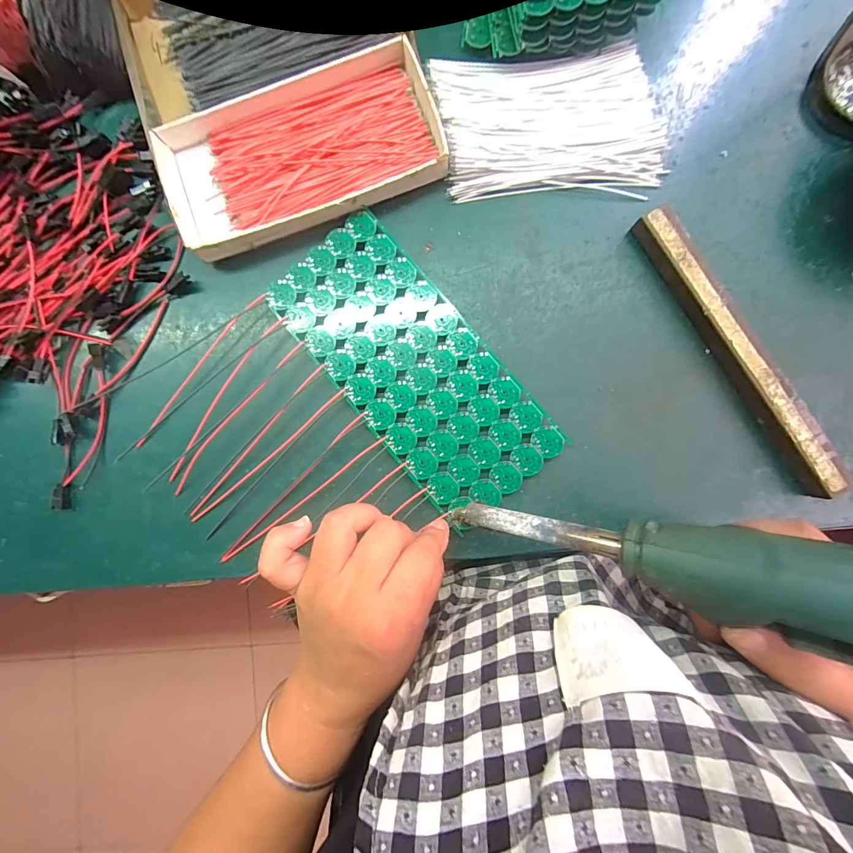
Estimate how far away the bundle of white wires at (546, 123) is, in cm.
26.2
